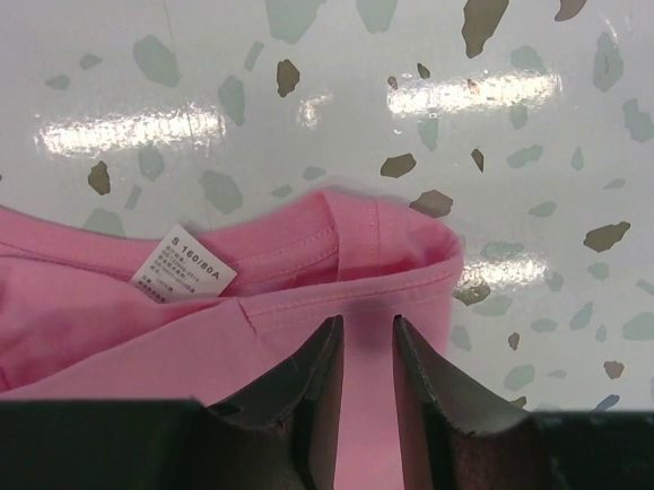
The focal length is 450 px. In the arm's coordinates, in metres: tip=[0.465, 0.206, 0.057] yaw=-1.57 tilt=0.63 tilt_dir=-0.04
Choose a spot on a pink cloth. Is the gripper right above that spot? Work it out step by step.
Pink cloth: at (367, 261)
Spot straight below the gripper: (365, 308)
Offset right in the image: about 0.001 m
Offset up in the image: about 0.017 m
Image right, in the arm's axes = (cos(yaw), sin(yaw)) = (cos(-1.57), sin(-1.57)) = (0.001, -1.000)
Image up, in the arm's axes = (-sin(yaw), cos(yaw)) = (1.000, 0.001)
Move = offset right * image right + offset up * image up = 0.001 * (0.001, -1.000) + 0.017 * (1.000, 0.001) = (0.017, -0.001) m
Goal = tip + move = (0.465, 0.206) + (0.017, -0.001) = (0.482, 0.205) m
Distance to move = sqrt(0.017^2 + (-0.001)^2) = 0.017 m
Lined up (within 0.02 m)? 0.017 < 0.02, so yes
